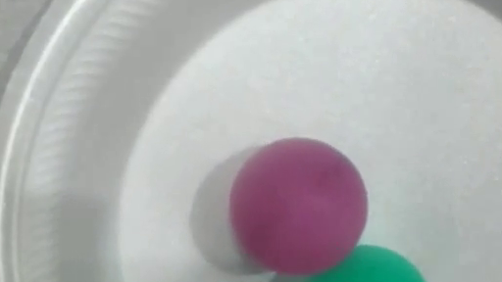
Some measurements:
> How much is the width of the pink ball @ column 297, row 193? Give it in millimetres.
About 38 millimetres, judging by the image.
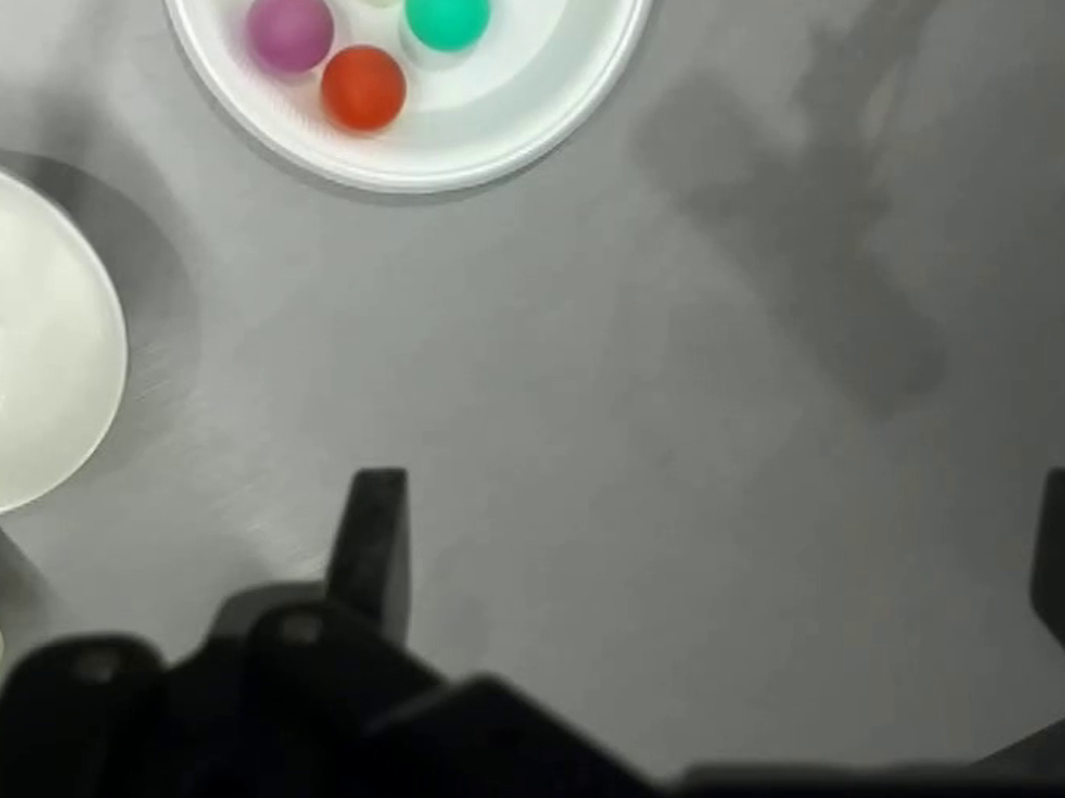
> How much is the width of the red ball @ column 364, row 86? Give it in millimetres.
About 38 millimetres, judging by the image.
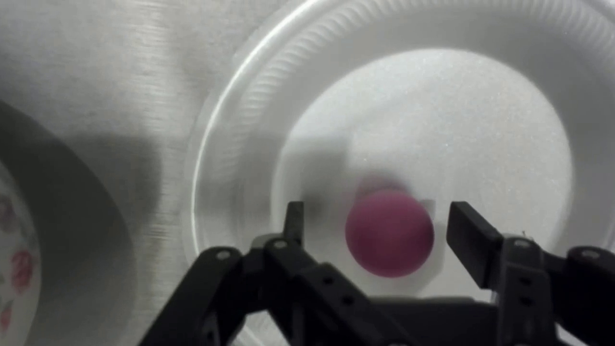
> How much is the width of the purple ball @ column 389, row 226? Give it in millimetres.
About 40 millimetres, judging by the image.
